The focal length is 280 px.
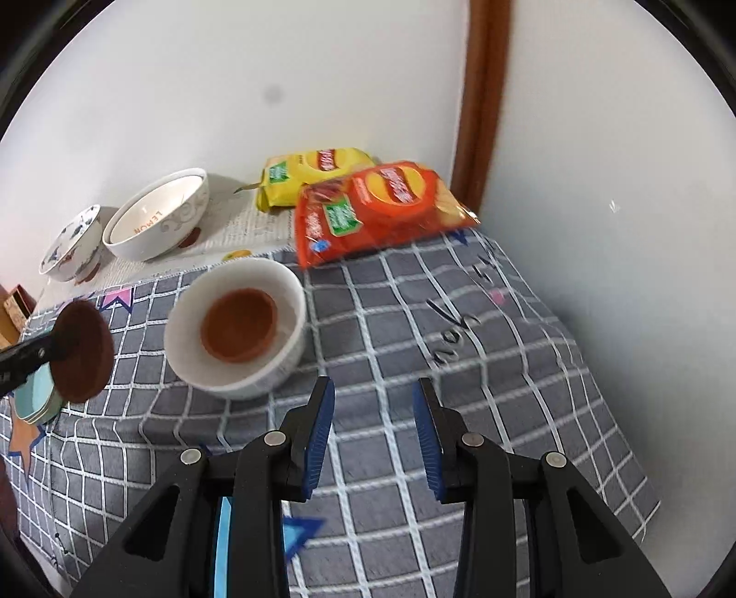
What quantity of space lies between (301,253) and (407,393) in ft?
0.553

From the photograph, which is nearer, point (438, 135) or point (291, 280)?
point (291, 280)

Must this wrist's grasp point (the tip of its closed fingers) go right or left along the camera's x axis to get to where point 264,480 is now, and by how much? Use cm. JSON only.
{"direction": "left", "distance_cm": 2.9}

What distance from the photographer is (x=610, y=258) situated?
0.245 metres

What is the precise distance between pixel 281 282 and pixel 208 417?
0.422 ft

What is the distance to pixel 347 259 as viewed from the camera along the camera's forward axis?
1.005ft

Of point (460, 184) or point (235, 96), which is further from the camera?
point (460, 184)

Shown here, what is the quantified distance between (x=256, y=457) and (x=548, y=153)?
443 mm

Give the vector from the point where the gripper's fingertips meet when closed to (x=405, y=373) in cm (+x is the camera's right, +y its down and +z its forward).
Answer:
(2.3, 0.8, 7.9)

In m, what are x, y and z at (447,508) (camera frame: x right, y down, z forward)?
(0.051, 0.135, 0.159)

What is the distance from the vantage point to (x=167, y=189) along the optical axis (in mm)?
359

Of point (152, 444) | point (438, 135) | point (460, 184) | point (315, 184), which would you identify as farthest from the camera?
point (460, 184)

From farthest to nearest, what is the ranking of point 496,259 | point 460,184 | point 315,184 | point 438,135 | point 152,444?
point 460,184, point 438,135, point 496,259, point 315,184, point 152,444

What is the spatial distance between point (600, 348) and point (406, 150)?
0.451 meters

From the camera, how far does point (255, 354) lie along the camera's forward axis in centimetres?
20.1

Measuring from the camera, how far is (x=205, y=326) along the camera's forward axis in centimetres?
21.2

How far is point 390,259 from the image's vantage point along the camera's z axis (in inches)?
11.95

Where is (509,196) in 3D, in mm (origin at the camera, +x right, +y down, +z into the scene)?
(230, -198, 412)

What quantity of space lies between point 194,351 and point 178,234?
205mm

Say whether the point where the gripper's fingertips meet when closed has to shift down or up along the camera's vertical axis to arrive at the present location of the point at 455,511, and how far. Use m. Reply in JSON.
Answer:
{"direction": "down", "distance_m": 0.101}

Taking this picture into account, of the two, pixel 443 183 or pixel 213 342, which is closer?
pixel 213 342

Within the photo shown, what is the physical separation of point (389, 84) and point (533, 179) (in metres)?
0.273

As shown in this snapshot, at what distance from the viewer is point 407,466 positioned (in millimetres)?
180

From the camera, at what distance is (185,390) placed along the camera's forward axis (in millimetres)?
210

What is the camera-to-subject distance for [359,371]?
0.218 m

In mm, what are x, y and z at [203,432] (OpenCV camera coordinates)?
(-131, 91, 176)

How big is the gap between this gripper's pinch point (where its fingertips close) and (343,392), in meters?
0.078
